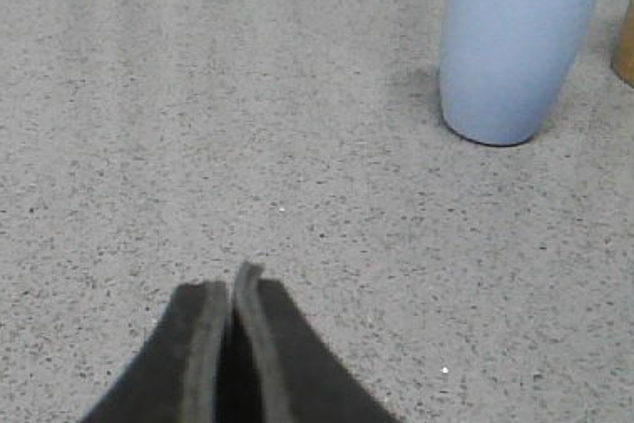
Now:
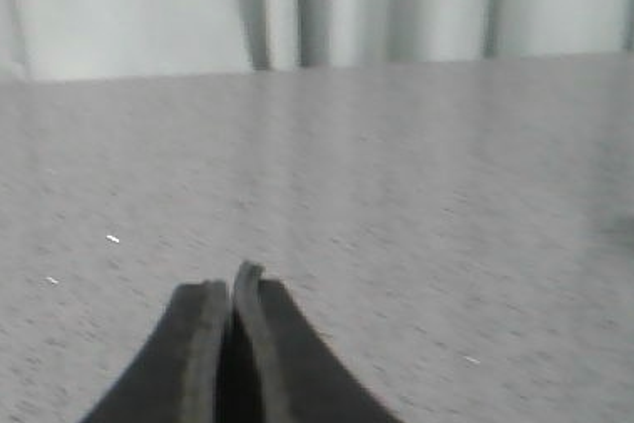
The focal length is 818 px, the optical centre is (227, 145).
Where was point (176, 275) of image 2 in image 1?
[13, 157]
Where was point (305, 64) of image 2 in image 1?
out of view
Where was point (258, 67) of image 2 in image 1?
out of view
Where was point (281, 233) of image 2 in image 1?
[111, 108]
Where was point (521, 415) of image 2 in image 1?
[320, 252]
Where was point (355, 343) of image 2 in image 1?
[181, 205]
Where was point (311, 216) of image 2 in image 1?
[139, 89]
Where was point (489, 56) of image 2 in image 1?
out of view
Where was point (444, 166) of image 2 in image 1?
[261, 31]
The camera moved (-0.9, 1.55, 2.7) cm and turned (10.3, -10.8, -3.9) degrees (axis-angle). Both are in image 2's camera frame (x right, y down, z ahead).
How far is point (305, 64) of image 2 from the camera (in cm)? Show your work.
In image 1: out of view, so can't triangulate
Depth ≈ 76.6 cm
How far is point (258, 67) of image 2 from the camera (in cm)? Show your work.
In image 1: out of view, so can't triangulate
Depth ≈ 74.6 cm
